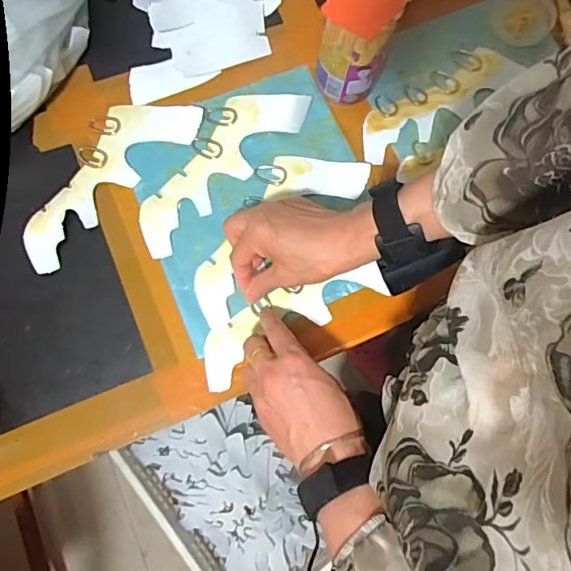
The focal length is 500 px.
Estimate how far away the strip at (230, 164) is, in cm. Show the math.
Endpoints: (148, 251), (309, 96)
Actual span: about 22.1 cm
Apparent span = sqrt((309 - 148)^2 + (251 - 96)^2) = 223 px
Depth = focal length * actual span / apparent span = 500 * 22.1 / 223 = 49.6 cm
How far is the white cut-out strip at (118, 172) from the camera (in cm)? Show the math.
Endpoints: (33, 268), (200, 107)
Actual span: about 23.1 cm
Apparent span = sqrt((200 - 33)^2 + (268 - 107)^2) = 232 px
Depth = focal length * actual span / apparent span = 500 * 23.1 / 232 = 49.8 cm
